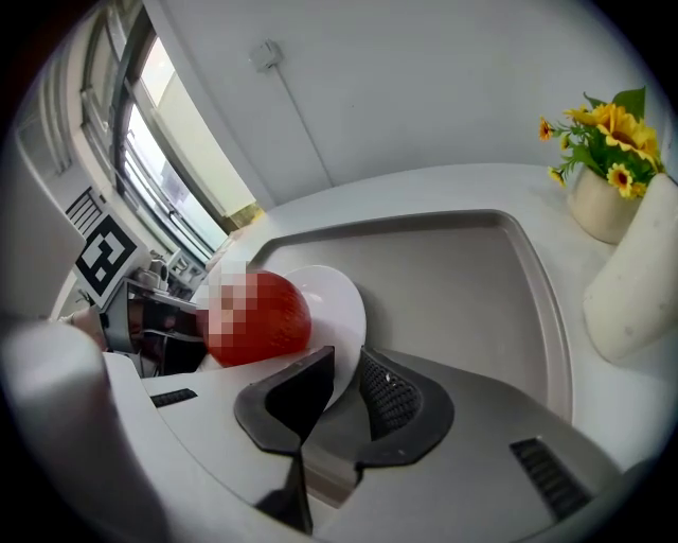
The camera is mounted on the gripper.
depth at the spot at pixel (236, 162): 52.7 cm
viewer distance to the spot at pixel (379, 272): 16.9 cm
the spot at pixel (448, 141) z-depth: 34.7 cm
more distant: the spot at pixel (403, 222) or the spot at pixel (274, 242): the spot at pixel (274, 242)
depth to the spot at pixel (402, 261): 16.6 cm
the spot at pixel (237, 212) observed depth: 125.2 cm
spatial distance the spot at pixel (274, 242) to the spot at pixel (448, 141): 54.7 cm
